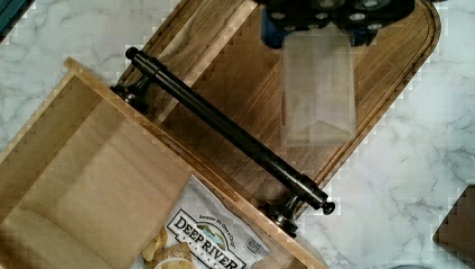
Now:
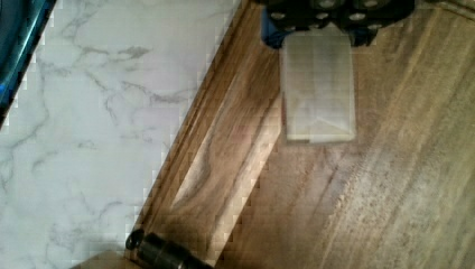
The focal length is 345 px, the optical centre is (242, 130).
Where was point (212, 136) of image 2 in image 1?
[195, 18]
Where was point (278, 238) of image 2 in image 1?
[224, 91]
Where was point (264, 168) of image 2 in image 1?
[226, 45]
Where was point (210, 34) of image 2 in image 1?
out of view
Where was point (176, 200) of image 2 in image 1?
[161, 55]
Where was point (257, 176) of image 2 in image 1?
[219, 49]
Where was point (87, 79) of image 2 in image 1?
out of view
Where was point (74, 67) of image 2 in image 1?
out of view
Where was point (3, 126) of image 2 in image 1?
out of view
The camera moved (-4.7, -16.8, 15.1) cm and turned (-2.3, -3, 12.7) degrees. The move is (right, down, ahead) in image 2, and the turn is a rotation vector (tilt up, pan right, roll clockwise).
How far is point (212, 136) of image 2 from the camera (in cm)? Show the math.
Match in image 1: (195, 18)
Lens distortion: small
With the camera's turn undone = (195, 18) rotated by (2.3, 3, -12.7) degrees = (188, 15)
Disparity in y = 15 - 136 = -121 px
Pixels from centre = 15 - 130 = -115 px
Depth = (focal length × move down - pixels from centre × move ahead) / disparity = (345 × (-16.8) - (-115) × 15.1) / (-121) = (-5796 - (-1736.5)) / (-121) = -4059.5 / (-121) = 33.5 cm
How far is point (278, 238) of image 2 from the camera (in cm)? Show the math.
Match in image 1: (224, 91)
Lens distortion: small
With the camera's turn undone = (224, 91) rotated by (2.3, 3, -12.7) degrees = (232, 80)
Disparity in y = 80 - 238 = -158 px
Pixels from centre = 80 - 130 = -50 px
Depth = (focal length × move down - pixels from centre × move ahead) / disparity = (345 × (-16.8) - (-50) × 15.1) / (-158) = (-5796 - (-755)) / (-158) = -5041 / (-158) = 31.9 cm
